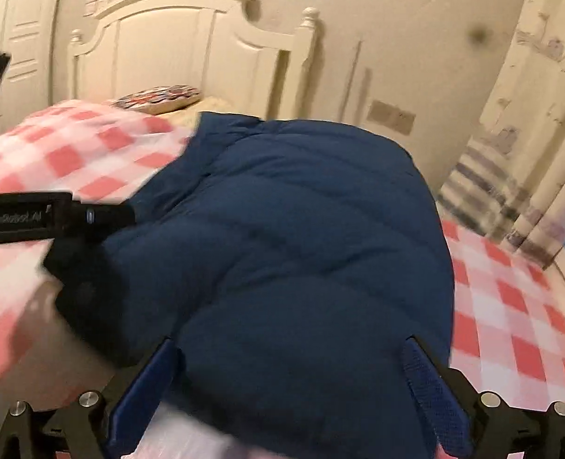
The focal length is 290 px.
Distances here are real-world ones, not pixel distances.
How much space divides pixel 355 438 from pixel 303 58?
1119 mm

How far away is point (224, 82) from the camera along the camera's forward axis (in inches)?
43.41

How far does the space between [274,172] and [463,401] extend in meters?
0.15

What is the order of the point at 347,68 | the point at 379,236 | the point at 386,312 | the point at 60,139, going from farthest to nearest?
1. the point at 347,68
2. the point at 60,139
3. the point at 379,236
4. the point at 386,312

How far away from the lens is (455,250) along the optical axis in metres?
0.36

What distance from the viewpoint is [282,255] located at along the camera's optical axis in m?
0.13

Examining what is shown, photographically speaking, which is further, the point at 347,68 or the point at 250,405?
the point at 347,68

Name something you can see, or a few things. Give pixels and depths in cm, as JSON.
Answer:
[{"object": "headboard", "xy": [175, 43], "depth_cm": 106.1}, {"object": "puffy navy jacket", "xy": [286, 280], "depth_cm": 12.6}, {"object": "red-and-white checked bedspread", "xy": [515, 299], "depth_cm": 29.2}]

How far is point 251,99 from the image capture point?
1105mm

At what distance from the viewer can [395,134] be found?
103.0 centimetres

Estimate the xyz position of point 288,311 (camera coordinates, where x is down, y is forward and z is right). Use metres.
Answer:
(0.034, 0.116, 0.003)

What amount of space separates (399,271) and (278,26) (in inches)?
46.91

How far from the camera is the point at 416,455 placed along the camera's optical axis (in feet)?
0.28

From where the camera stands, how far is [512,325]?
0.25 m

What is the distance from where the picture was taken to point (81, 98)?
137.3 cm

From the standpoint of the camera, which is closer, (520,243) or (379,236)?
(379,236)

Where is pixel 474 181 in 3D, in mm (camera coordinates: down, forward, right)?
(-160, 705, 565)

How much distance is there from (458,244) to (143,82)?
1.50m
